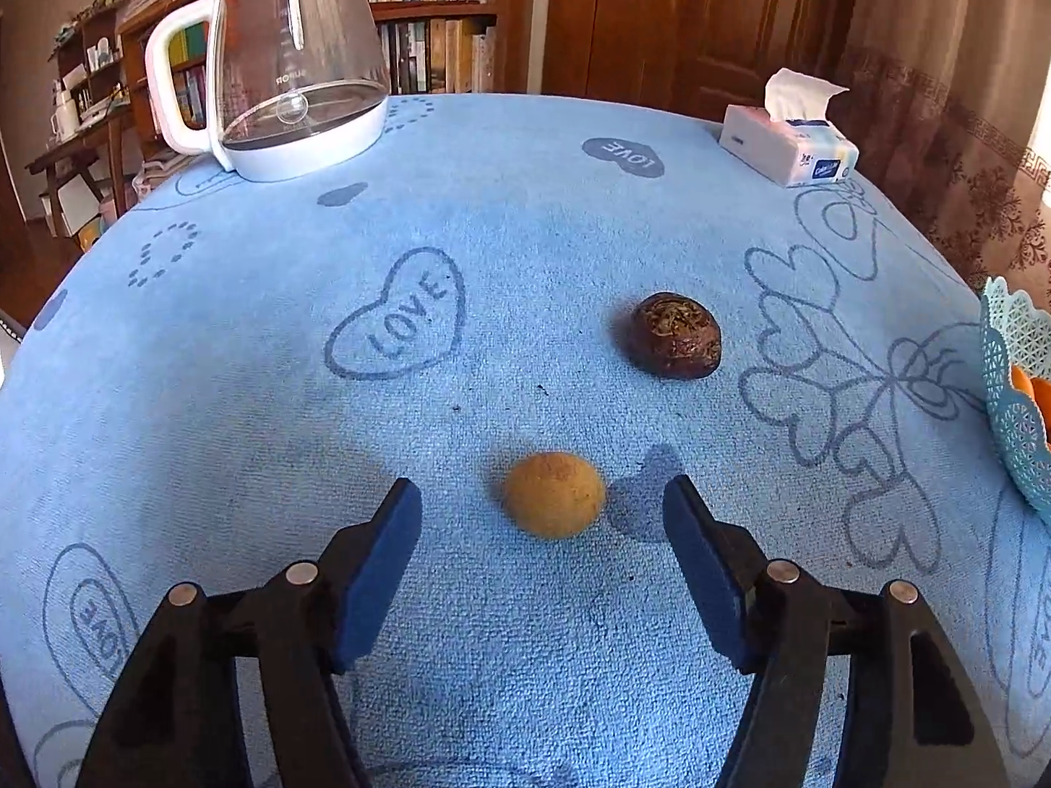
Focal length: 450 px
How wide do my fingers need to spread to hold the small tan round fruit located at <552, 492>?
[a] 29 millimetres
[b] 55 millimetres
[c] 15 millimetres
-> a
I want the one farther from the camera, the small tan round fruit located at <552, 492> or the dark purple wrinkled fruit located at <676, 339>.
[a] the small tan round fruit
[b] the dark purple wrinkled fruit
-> b
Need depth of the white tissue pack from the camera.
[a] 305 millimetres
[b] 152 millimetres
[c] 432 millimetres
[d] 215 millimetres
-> a
